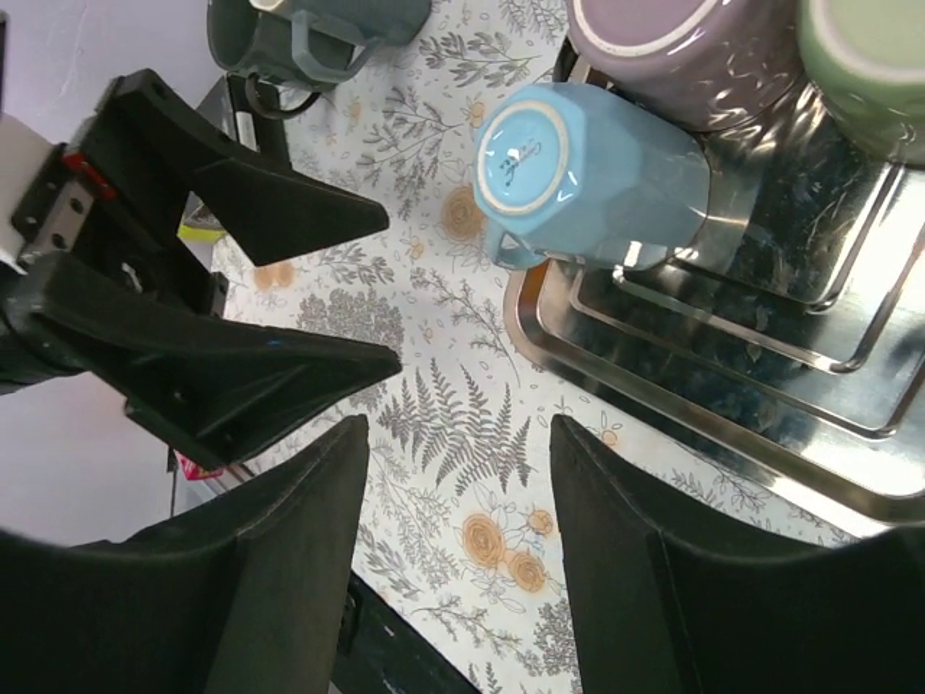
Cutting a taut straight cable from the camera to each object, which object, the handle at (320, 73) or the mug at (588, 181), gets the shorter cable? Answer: the mug
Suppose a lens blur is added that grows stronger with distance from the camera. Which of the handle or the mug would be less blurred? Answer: the mug
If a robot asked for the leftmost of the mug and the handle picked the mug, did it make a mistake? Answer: yes
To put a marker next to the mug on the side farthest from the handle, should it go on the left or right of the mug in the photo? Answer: right
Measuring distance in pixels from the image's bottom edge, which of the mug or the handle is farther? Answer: the handle
